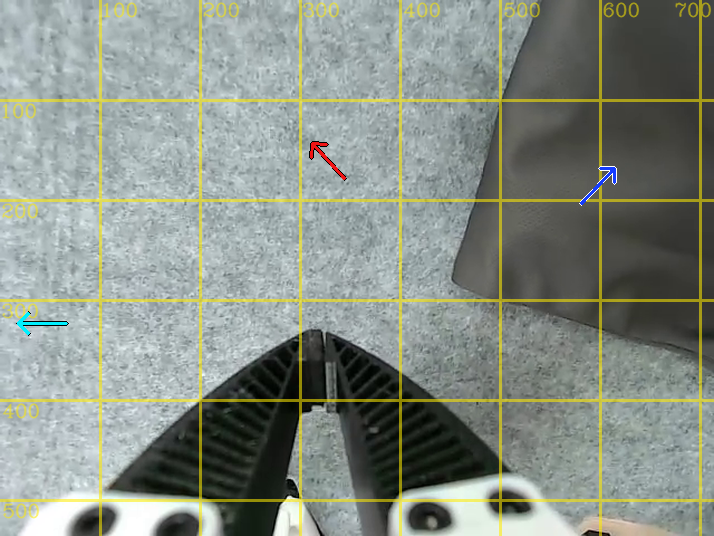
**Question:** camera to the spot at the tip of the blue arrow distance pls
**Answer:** Close to 202 mm.

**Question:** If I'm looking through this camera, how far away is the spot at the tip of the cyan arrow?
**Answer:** Roughly 226 mm from the viewpoint.

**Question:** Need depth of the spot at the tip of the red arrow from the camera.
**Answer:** Depth: 198 mm.

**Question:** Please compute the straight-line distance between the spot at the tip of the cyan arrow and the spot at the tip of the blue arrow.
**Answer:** That's roughly 260 mm.

